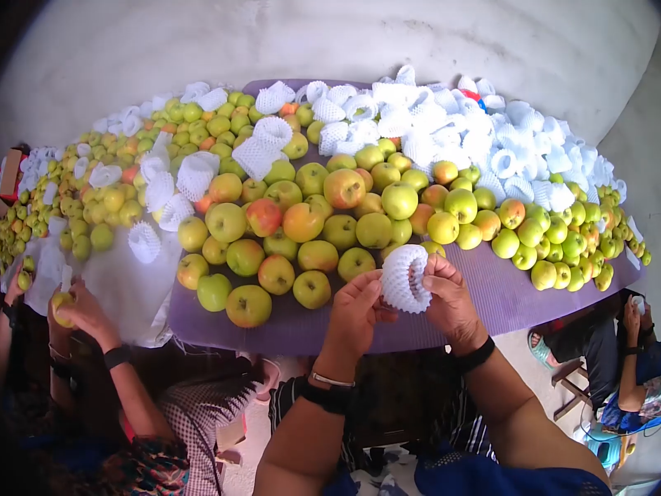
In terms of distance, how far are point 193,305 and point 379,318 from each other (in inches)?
13.02

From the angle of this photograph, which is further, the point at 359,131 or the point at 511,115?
the point at 511,115

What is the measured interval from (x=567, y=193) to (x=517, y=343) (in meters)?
0.695

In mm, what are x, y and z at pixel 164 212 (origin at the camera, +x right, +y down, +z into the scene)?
(-359, -73, 457)

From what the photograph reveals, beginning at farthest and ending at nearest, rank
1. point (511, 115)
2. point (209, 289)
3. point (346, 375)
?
point (511, 115) > point (209, 289) > point (346, 375)

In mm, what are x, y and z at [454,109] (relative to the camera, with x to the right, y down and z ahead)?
(340, -390, 572)

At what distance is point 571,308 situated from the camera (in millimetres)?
429

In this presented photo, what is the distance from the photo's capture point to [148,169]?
43.0 centimetres

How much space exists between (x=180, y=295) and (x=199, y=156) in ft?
0.925

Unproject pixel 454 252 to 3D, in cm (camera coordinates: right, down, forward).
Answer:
(25.9, 0.9, 48.7)

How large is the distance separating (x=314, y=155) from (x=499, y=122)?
0.534 metres

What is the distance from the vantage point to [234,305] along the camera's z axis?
0.364 m

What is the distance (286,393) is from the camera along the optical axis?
1.135 feet

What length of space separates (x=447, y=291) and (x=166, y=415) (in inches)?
18.51

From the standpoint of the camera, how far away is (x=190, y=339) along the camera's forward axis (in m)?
0.371

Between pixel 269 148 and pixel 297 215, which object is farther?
pixel 269 148

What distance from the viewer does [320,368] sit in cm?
29.7

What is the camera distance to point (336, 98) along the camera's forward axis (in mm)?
573

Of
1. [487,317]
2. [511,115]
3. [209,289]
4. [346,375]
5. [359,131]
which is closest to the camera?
[346,375]

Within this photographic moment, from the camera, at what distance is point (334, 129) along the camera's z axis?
1.700 ft

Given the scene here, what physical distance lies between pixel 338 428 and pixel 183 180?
1.633 feet

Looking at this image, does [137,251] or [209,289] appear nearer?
[209,289]

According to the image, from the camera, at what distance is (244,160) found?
441 millimetres
